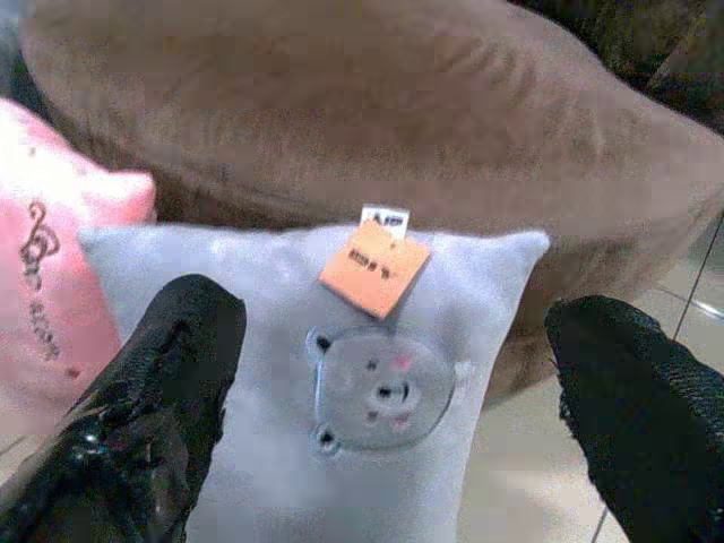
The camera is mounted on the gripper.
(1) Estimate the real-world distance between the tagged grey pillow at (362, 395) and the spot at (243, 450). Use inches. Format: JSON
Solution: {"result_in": 3.2}
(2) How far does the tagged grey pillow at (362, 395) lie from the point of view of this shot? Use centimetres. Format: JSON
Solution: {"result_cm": 24.4}
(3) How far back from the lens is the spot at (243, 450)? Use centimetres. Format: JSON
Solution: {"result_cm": 26.6}
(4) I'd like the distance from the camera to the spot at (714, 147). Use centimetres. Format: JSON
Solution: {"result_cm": 38.5}
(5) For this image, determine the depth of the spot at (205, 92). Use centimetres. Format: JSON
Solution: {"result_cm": 33.6}
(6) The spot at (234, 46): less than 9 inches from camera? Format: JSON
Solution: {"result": false}
